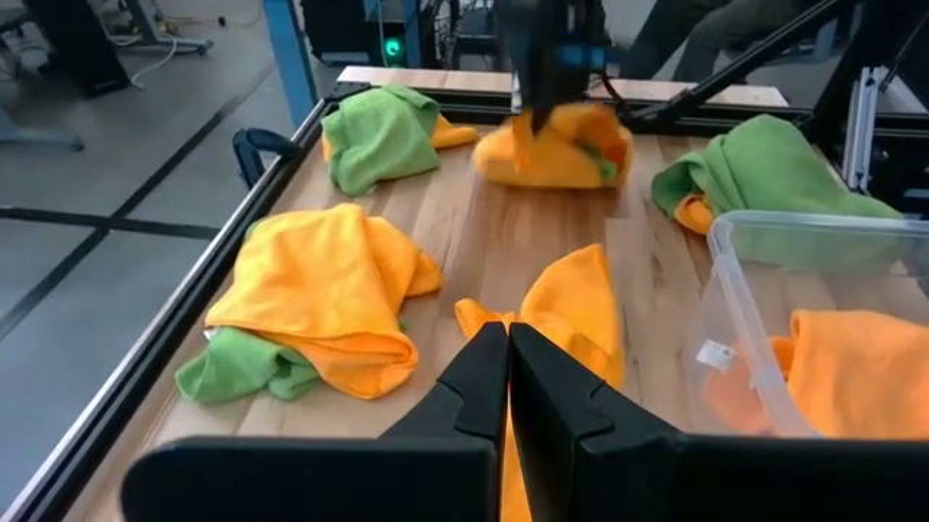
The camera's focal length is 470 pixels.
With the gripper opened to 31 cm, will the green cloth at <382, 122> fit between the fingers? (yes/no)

Yes.

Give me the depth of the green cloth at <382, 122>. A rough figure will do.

62 cm.

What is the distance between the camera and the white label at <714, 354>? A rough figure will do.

38 cm.

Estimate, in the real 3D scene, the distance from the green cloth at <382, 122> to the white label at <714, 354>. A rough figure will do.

47 cm.

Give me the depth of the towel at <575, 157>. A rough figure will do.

56 cm.

